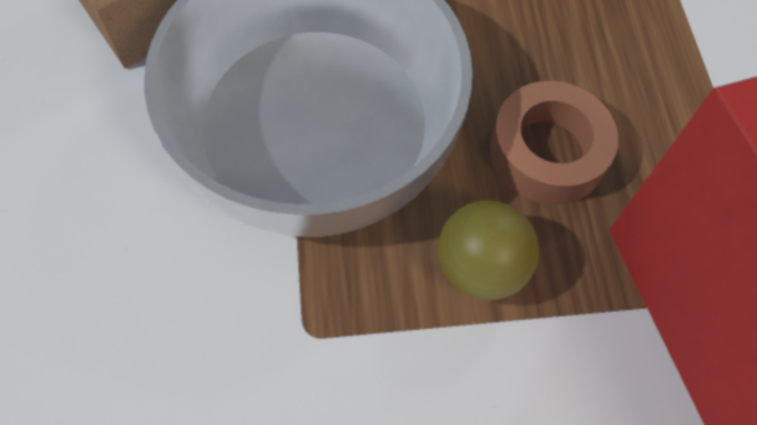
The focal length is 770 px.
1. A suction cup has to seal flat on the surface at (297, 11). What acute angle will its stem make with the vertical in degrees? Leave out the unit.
65
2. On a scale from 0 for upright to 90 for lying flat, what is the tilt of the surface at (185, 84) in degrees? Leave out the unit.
19
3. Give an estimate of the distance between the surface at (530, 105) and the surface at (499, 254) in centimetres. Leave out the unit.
8
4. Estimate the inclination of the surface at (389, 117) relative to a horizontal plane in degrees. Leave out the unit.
0
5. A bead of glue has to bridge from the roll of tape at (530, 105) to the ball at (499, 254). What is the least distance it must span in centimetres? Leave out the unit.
2
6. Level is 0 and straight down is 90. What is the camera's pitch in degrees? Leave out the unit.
66
